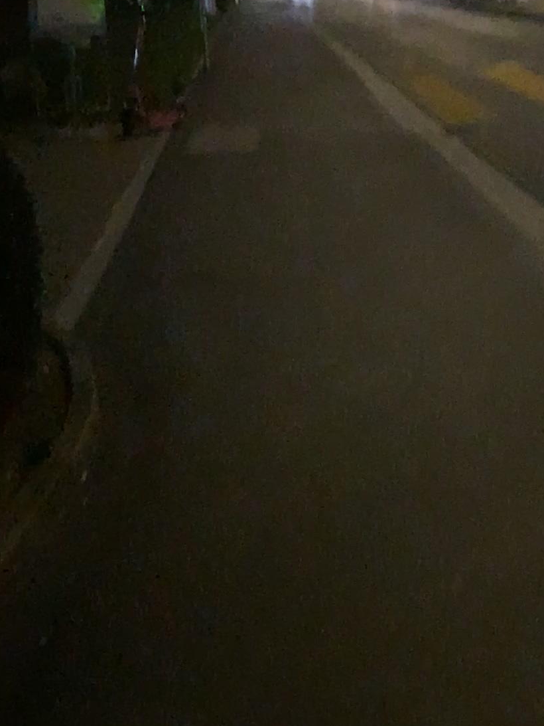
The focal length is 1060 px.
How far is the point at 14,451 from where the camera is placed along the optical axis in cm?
317

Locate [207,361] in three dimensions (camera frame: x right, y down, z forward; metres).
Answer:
(-0.25, -0.01, 4.16)

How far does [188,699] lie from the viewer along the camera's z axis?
2204 mm

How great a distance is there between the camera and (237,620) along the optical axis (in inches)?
98.2

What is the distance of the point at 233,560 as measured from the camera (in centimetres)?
276

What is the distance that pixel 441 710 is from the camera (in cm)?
218

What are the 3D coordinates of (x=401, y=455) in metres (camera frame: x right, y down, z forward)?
(0.41, 0.29, 3.35)

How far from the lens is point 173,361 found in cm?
415

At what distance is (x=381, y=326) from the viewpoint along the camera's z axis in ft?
14.9

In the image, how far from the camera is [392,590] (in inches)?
103

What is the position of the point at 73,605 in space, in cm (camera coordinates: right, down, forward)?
(-49, 59, 255)

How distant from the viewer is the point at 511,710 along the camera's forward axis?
2178 mm
